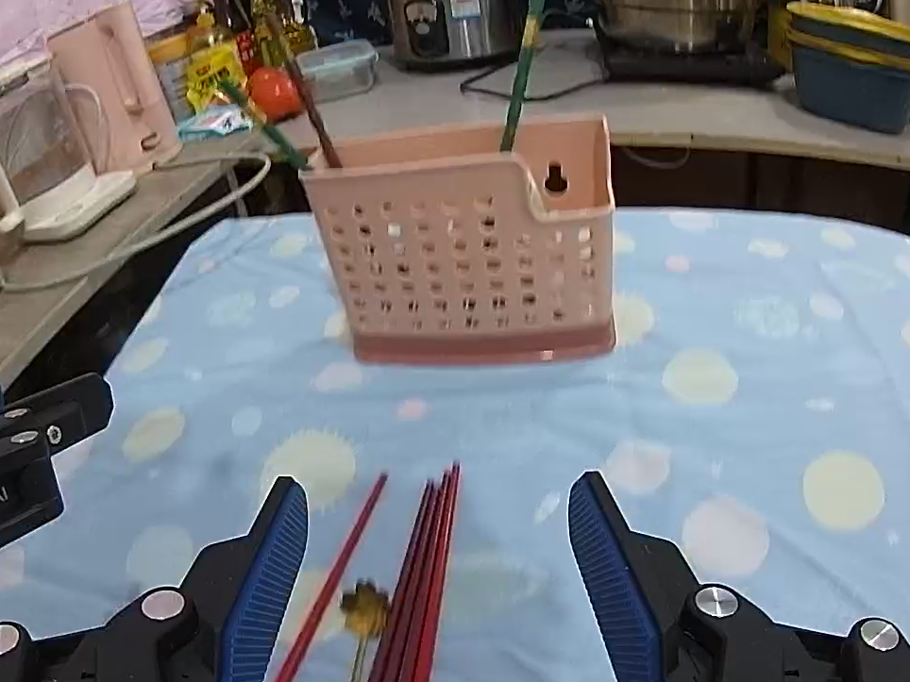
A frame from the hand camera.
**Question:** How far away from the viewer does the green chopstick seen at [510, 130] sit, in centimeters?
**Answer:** approx. 35.1 centimeters

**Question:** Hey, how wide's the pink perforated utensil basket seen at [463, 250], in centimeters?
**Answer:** approx. 18.0 centimeters

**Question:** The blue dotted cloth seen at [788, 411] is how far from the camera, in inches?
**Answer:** approx. 12.4 inches

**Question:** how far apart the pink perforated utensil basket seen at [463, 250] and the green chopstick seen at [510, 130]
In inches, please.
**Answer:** approx. 3.3 inches

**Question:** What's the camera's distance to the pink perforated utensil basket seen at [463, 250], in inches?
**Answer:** approx. 13.8 inches

